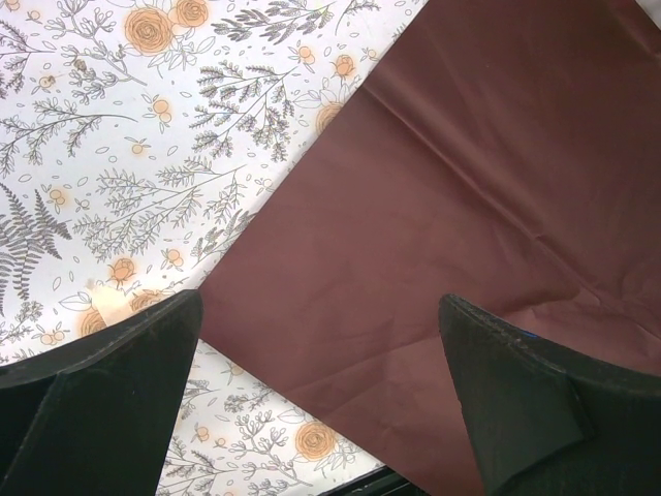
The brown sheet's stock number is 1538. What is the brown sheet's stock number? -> 1538
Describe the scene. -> A large, creased brown sheet lies across a white surface printed with orange flowers and grey sprigs. Two dark gripper fingers reach in from the bottom of the view, and a small pale yellow scrap shows beside the left one.
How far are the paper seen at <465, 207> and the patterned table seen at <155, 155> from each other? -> 297 mm.
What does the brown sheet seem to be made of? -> Thin fabric or a paper-like material
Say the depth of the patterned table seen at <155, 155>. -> 354 mm.
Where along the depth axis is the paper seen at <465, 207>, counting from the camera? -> 404 mm.
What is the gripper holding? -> Nothing that can be seen
